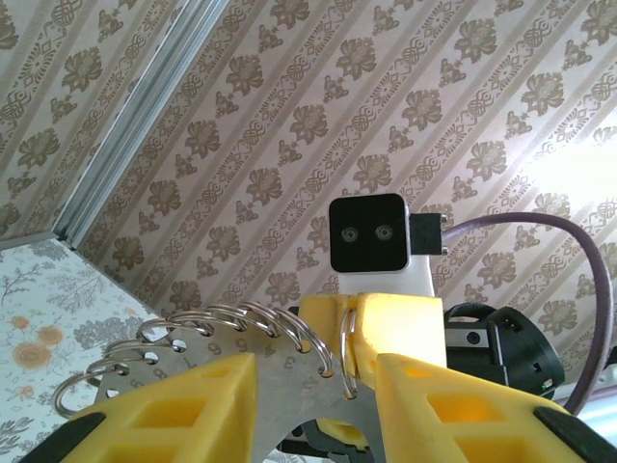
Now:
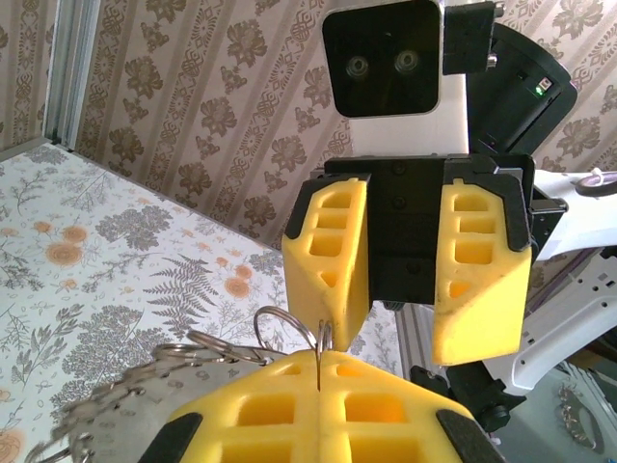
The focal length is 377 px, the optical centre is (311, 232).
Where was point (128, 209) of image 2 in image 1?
[112, 317]
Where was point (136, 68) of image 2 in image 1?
[160, 189]
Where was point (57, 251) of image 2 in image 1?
[25, 351]
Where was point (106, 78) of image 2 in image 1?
[130, 192]
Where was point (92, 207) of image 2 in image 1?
[76, 309]
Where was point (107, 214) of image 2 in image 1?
[90, 319]
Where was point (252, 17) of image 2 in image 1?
[274, 166]
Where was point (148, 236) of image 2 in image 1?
hidden
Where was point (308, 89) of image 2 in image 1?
[313, 233]
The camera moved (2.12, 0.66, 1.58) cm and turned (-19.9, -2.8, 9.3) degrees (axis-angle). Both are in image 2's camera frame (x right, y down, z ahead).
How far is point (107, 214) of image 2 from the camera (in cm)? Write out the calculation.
In image 1: (90, 319)
Lens distortion: small
With the camera's turn undone = (90, 319) rotated by (19.9, 2.8, -9.3) degrees = (126, 218)
Parallax in x = 126 − 107 = 19 px
Pixels from centre = 126 − 311 = -185 px
Depth = (focal length × move right − pixels from centre × move ahead) ÷ parallax = (377 × 2.12 − (-185) × 1.58) ÷ 19 = (799.24 − (-292.3)) ÷ 19 = 1091.54 ÷ 19 = 57.4 cm
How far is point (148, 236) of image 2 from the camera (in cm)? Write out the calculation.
In image 1: hidden, so can't triangulate
Depth ≈ 58.4 cm
